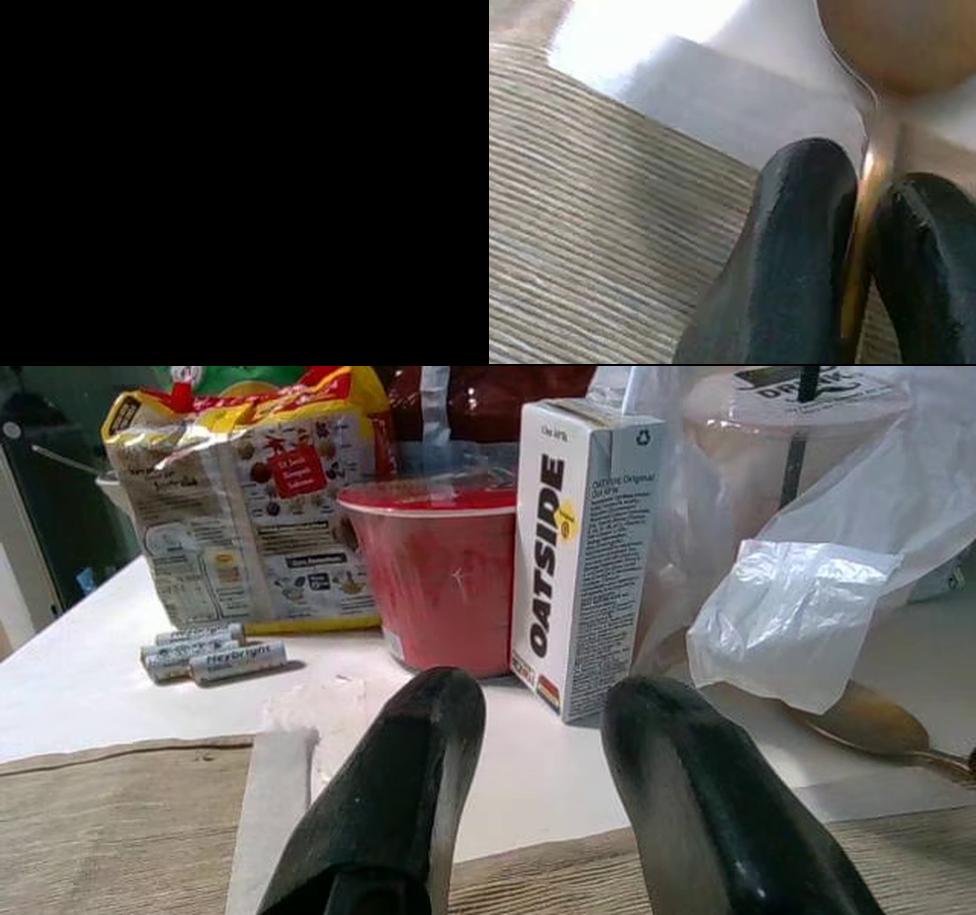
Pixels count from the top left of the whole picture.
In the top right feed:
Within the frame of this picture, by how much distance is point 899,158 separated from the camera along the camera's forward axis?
119mm

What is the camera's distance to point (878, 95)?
12.5 cm

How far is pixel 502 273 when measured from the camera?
115 mm

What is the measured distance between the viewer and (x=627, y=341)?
0.109 metres

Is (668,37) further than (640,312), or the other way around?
(668,37)

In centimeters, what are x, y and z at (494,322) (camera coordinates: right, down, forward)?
(-3.8, 2.2, 11.2)

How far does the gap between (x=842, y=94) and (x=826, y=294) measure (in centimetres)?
6.7

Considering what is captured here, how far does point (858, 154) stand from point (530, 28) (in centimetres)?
7.1

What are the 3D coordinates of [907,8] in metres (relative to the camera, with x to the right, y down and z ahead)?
(0.035, -0.035, 0.128)

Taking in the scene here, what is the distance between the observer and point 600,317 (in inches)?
4.38

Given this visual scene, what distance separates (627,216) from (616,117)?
0.021m

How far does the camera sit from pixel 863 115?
0.407 ft

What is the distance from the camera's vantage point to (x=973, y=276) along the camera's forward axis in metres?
0.067

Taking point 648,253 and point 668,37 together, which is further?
point 668,37

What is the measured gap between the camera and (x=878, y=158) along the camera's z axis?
121 millimetres

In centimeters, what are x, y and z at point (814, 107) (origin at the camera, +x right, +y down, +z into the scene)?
(1.6, -1.4, 12.5)

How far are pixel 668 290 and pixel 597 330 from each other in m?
0.013

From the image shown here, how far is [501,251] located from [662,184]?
0.095 ft

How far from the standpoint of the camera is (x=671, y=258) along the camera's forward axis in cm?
11.5
